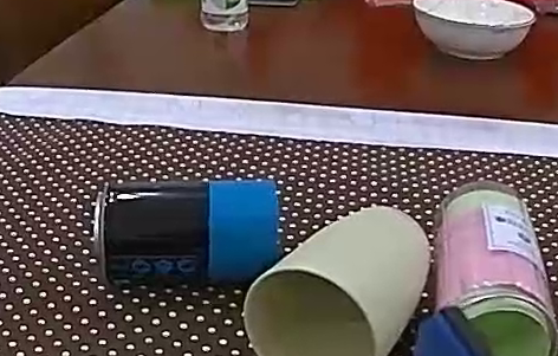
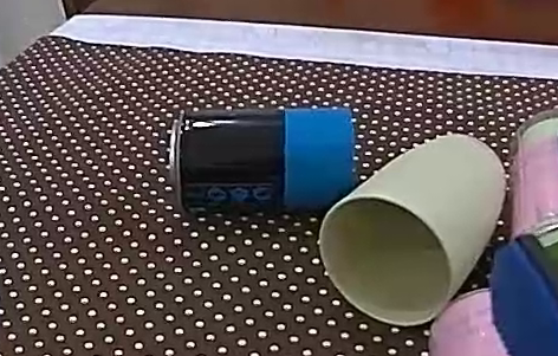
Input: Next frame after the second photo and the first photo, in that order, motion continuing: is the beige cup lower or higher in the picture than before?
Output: Lower
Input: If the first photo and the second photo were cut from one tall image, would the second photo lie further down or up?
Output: Down
